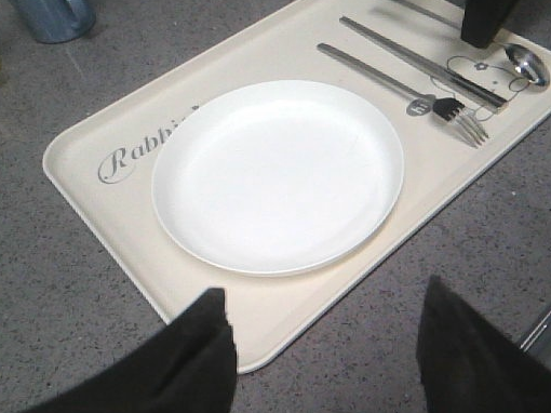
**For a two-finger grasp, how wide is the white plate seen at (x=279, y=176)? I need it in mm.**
About 181 millimeters, judging by the image.

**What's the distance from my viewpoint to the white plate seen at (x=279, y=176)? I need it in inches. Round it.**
Somewhere near 16 inches.

